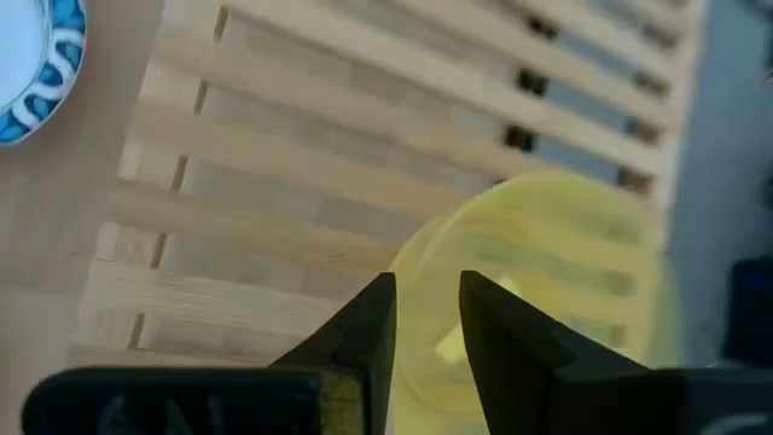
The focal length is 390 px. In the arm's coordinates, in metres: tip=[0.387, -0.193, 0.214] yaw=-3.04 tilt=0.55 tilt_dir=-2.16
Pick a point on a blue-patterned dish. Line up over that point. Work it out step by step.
Blue-patterned dish: pixel (41, 23)
Going straight down, the gripper lands at: (368, 273)
Error right in the image ≈ -0.167 m
Error up in the image ≈ 0.149 m
Image right, in the arm's axes = (cos(yaw), sin(yaw)) = (cos(-3.04), sin(-3.04)) = (-0.995, -0.101)
Image up, in the arm's axes = (-sin(yaw), cos(yaw)) = (0.101, -0.995)
Move = error right × image right + error up × image up = -0.167 × (-0.995, -0.101) + 0.149 × (0.101, -0.995) = (0.181, -0.131) m
Target = tip + move = (0.387, -0.193) + (0.181, -0.131) = (0.568, -0.324) m
Length of the move = √(0.181² + (-0.131)²) = 0.223 m
Lined up before the move (within 0.02 m)? 0.223 ≥ 0.02, so no
